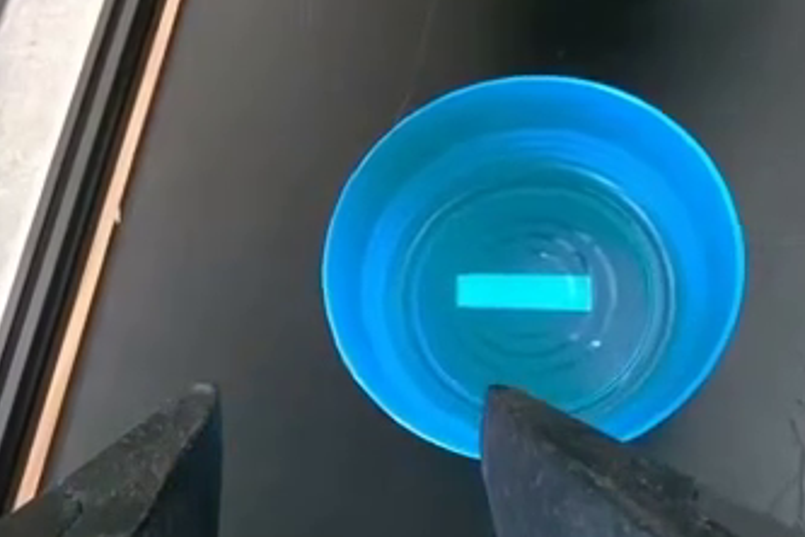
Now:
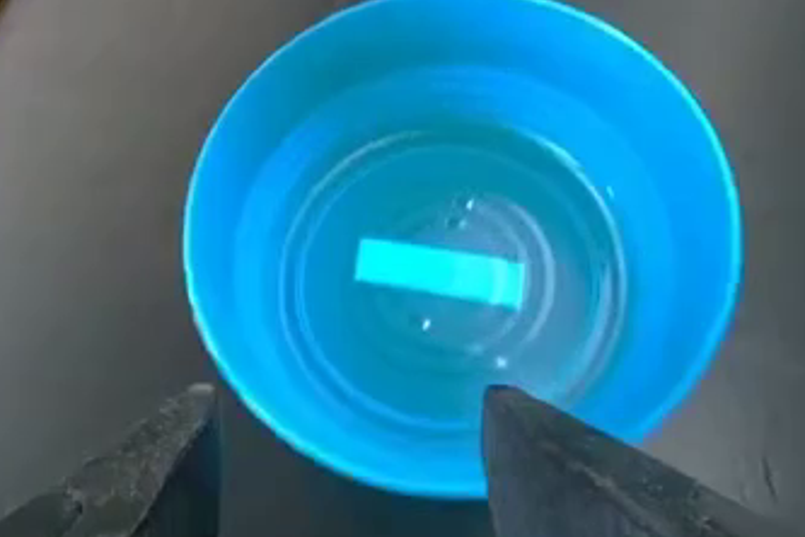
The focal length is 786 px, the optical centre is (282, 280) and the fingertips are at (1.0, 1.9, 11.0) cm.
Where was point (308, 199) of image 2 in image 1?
[412, 246]
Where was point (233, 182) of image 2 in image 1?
[354, 244]
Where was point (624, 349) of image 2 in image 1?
[677, 331]
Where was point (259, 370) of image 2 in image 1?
[387, 379]
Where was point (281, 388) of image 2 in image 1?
[410, 393]
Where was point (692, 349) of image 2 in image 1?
[717, 330]
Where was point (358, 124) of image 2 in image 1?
[443, 185]
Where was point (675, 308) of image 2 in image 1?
[705, 298]
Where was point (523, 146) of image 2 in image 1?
[579, 181]
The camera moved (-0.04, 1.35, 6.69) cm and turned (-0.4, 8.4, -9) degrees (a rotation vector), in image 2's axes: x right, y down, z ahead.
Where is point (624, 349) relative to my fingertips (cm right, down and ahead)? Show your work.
In image 1: (677, 331)
Lens distortion: small
Corrected for the turn = (677, 331) rotated by (0.4, -8.4, 9) degrees = (531, 372)
Parallax in x = 531 - 624 = -93 px
Pixels from centre = 531 - 282 = 249 px
Depth = (focal length * move right - pixels from centre * move ahead) / parallax = (786 * (-0.04) - 249 * 6.69) / (-93) = (-31.44 - 1665.81) / (-93) = -1697.25 / (-93) = 18.2 cm
Right of the camera = (x - centre x) * depth / focal length = (624 - 282) * 18.2 / 786 = 7.9 cm
Down from the camera = (y - centre y) * depth / focal length = (349 - 280) * 18.2 / 786 = 1.6 cm
From the fingertips = (right, down, depth) - fingertips = (7.9, 1.6, 18.2) - (1.0, 1.9, 11.0) = (6.9, -0.3, 7.2) cm
Would closing now pinch that exact spot? no
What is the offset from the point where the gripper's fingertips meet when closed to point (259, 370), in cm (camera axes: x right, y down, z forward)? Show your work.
In image 1: (387, 379)
Lens distortion: small
Corrected for the turn = (387, 379) rotated by (0.4, -8.4, 9) degrees = (255, 379)
Parallax in y = 379 - 370 = 9 px, too small to triangulate
Depth ~ 18.5 cm
Right of the camera = (x - centre x) * depth / focal length = (259 - 282) * 18.5 / 786 = -0.5 cm
Down from the camera = (y - centre y) * depth / focal length = (370 - 280) * 18.5 / 786 = 2.1 cm
From the fingertips = (right, down, depth) - fingertips = (-0.5, 2.1, 18.5) - (1.0, 1.9, 11.0) = (-1.5, 0.2, 7.5) cm
Would closing now pinch that exact spot? no
